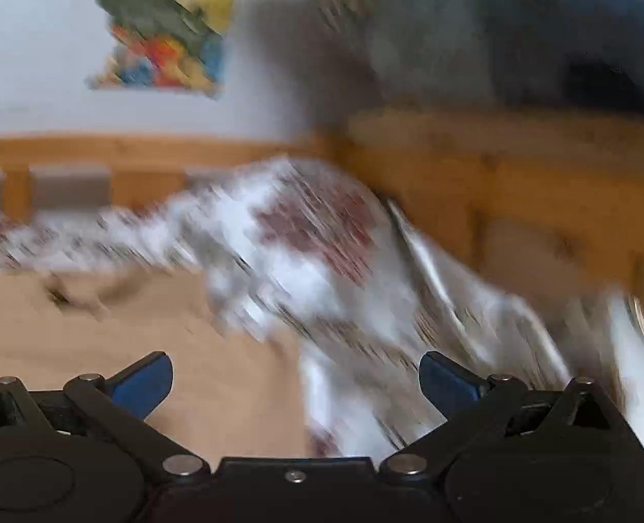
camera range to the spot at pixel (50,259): 37.8 centimetres.
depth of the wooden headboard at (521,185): 31.7 centimetres.
